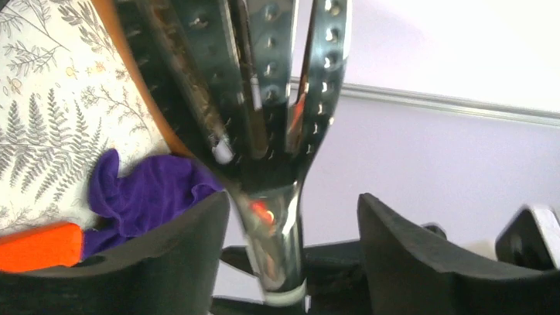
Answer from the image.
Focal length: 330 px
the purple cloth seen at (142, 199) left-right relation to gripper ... left
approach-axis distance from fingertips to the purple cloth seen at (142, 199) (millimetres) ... 151
